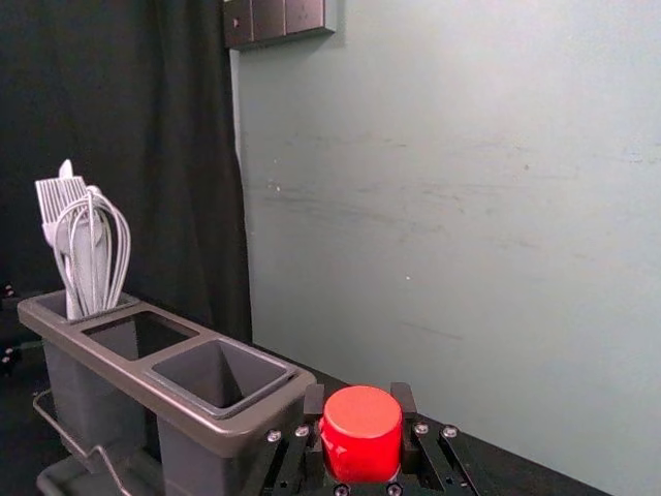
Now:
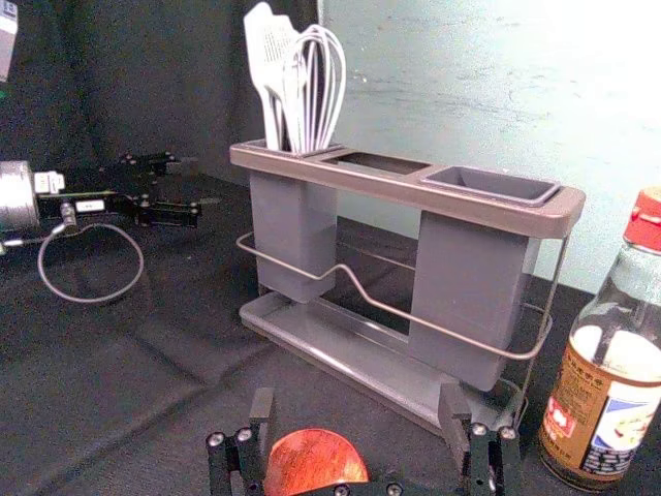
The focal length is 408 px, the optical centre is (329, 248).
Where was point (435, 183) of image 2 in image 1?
[150, 375]
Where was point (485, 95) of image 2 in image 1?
[383, 207]
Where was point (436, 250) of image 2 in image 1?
[172, 442]
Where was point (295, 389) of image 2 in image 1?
out of view
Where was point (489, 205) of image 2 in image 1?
[181, 412]
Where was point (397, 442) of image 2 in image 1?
out of view
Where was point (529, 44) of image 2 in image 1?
[415, 164]
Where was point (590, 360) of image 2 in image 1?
out of view
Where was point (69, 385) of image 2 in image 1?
out of view
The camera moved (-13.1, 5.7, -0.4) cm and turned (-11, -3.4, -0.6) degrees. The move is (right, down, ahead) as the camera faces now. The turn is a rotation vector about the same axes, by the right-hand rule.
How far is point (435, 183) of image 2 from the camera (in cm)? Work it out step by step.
Match in image 1: (150, 375)
Lens distortion: small
With the camera's turn undone = (150, 375) rotated by (11, 3.4, 0.6) degrees = (184, 289)
Parallax in x = 184 − 435 = -251 px
Pixels from centre = 184 − 329 = -145 px
Depth = (focal length × move right − pixels from centre × move ahead) / parallax = (408 × (-13.1) − (-145) × (-0.4)) / (-251) = (-5344.8 − 58) / (-251) = -5402.8 / (-251) = 21.5 cm
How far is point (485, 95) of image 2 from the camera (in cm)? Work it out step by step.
Match in image 1: (383, 207)
Lens distortion: small
With the camera's turn undone = (383, 207) rotated by (11, 3.4, 0.6) degrees = (411, 125)
Parallax in x = 411 − 485 = -74 px
Pixels from centre = 411 − 329 = 82 px
Depth = (focal length × move right − pixels from centre × move ahead) / parallax = (408 × (-13.1) − 82 × (-0.4)) / (-74) = (-5344.8 − (-32.8)) / (-74) = -5312 / (-74) = 71.8 cm
